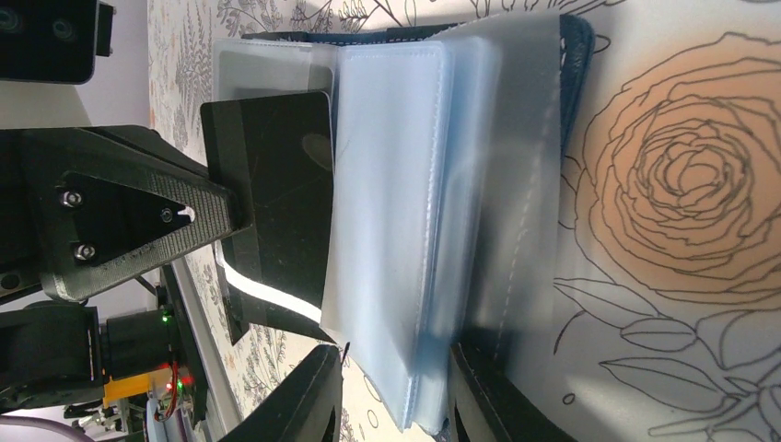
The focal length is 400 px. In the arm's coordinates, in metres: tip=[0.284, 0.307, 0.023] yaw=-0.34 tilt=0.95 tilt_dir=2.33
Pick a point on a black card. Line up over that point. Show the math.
Black card: at (267, 133)
Where the gripper would land: (410, 361)
Gap right in the picture ~ -0.060 m
Gap up in the picture ~ 0.062 m
Picture right, in the arm's axes = (cos(yaw), sin(yaw)) = (cos(-0.34), sin(-0.34)) = (0.943, -0.333)
Picture up, in the arm's axes = (-sin(yaw), cos(yaw)) = (0.333, 0.943)
Move = gap right * picture right + gap up * picture up = -0.060 * (0.943, -0.333) + 0.062 * (0.333, 0.943) = (-0.036, 0.078) m
Goal = tip + move = (0.284, 0.307) + (-0.036, 0.078) = (0.248, 0.385) m
Length of the move = sqrt((-0.036)**2 + 0.078**2) = 0.086 m
Lined up already (within 0.02 m)? 0.086 >= 0.02, so no
